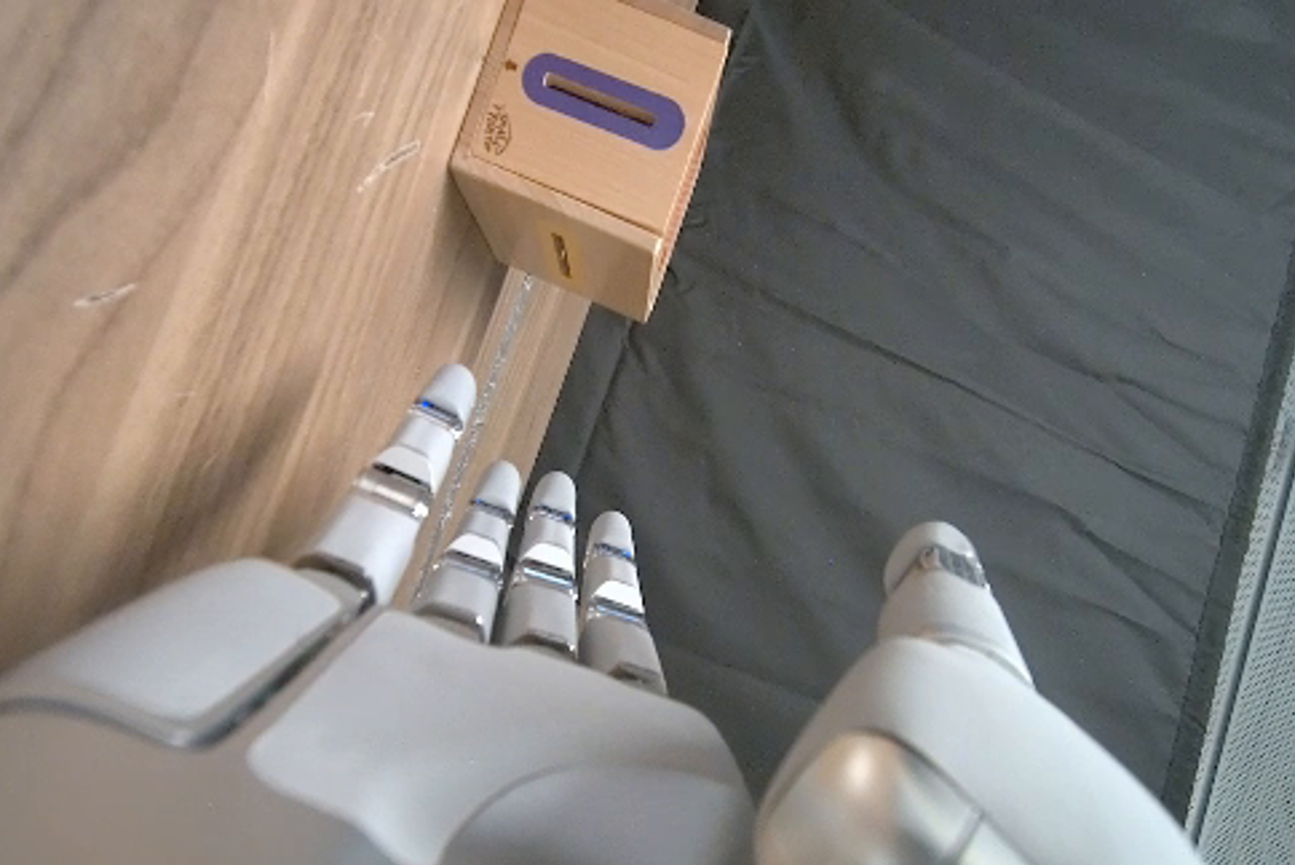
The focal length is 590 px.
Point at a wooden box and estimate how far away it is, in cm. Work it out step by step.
Position in the image: (595, 95)
Edge pixels: (471, 100), (697, 175)
Size in pixels = √((697 − 471)² + (175 − 100)²) = 238 px
True size ≈ 9.2 cm
Depth = focal length × true size ÷ size in pixels = 590 × 9.2 ÷ 238 = 22.8 cm
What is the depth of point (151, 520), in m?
0.147
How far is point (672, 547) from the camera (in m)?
0.659
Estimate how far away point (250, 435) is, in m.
0.173
